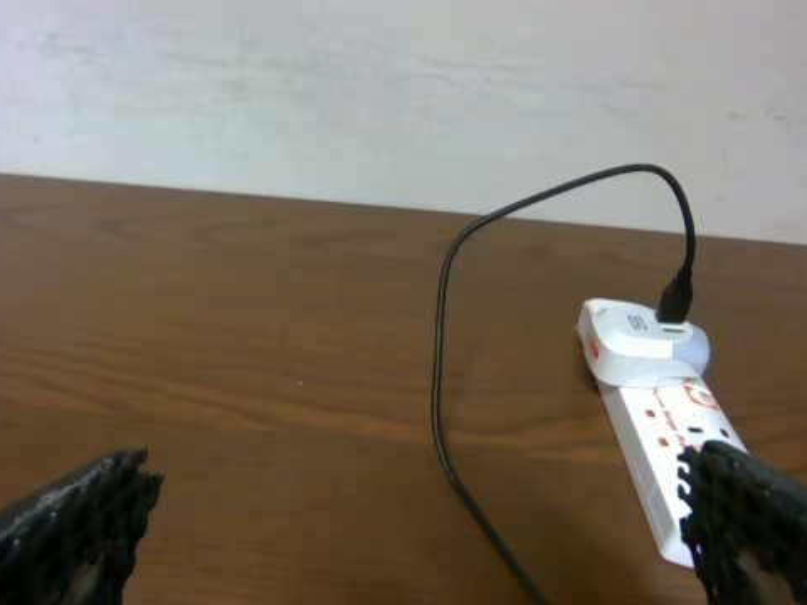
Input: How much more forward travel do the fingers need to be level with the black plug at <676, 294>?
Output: 23.7 cm
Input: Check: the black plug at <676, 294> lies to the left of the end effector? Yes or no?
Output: no
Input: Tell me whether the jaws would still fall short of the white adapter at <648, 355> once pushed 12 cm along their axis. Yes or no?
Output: yes
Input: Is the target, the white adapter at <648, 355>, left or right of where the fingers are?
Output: right
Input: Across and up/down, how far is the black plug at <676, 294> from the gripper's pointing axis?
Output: right 16.7 cm, down 6.6 cm
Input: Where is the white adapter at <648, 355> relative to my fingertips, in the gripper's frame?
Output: right 14.2 cm, down 9.3 cm, forward 20.9 cm
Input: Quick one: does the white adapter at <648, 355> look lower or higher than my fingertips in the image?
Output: higher
